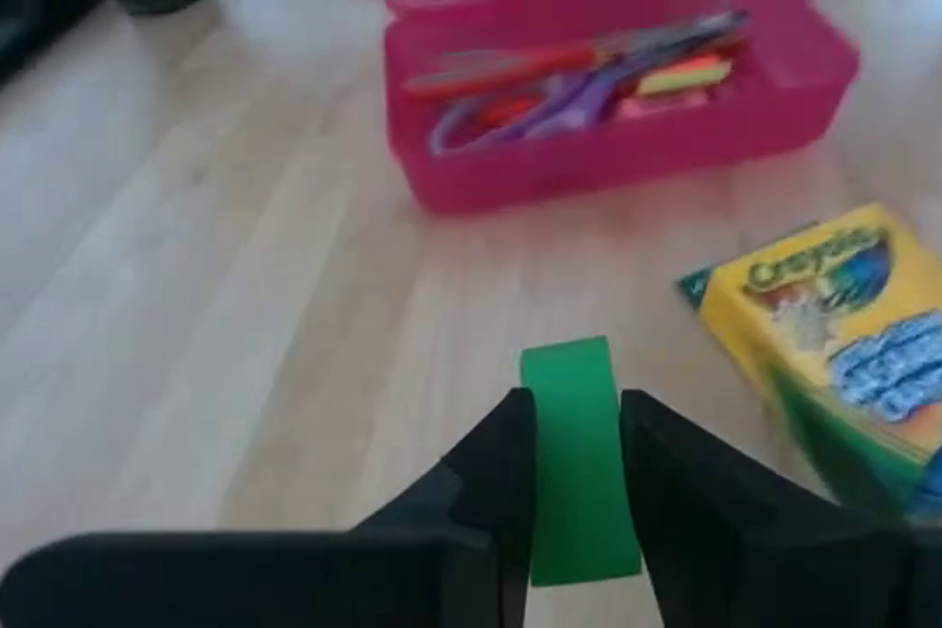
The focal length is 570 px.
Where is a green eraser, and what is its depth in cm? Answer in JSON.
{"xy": [585, 539], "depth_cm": 9.5}
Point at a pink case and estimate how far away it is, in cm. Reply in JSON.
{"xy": [766, 114], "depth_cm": 24.8}
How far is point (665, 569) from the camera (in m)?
0.082
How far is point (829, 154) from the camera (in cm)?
26.9
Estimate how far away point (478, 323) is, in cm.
23.2
